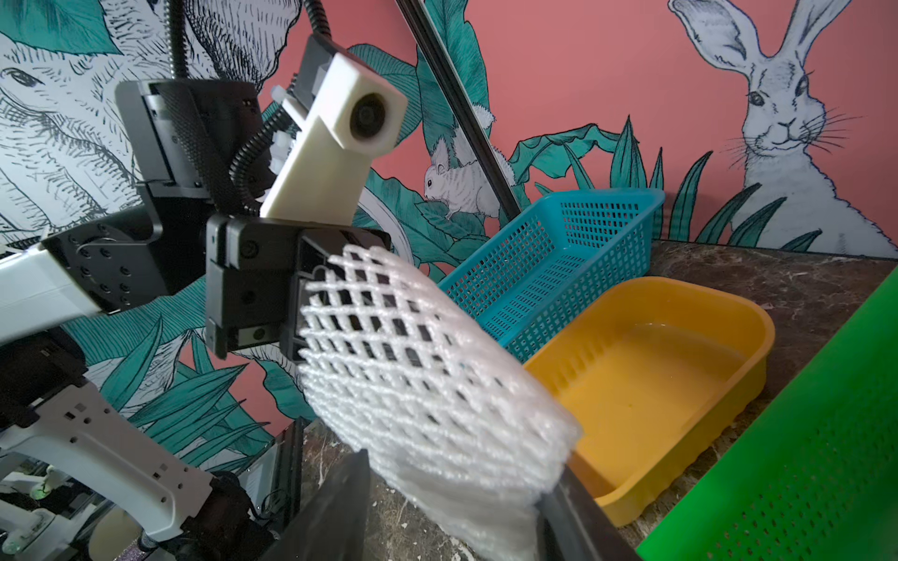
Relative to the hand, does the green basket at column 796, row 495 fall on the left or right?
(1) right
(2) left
1
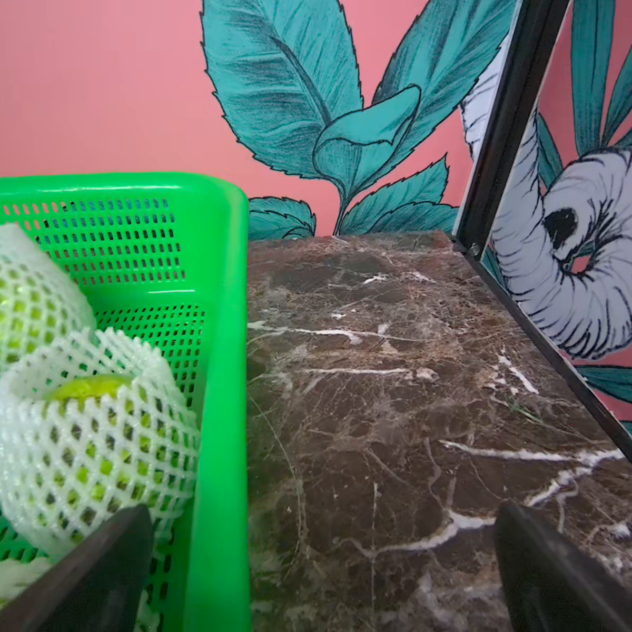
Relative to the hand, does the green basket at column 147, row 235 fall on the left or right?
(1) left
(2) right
1
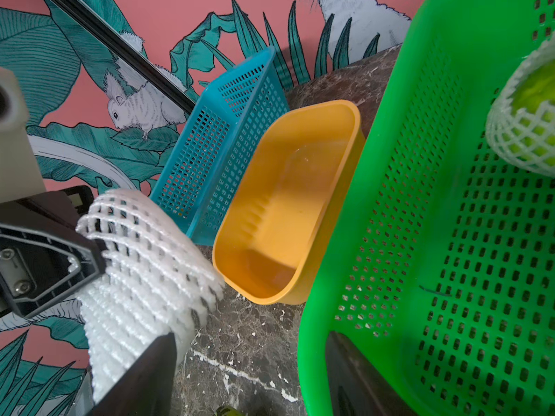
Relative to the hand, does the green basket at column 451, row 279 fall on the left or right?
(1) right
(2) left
1
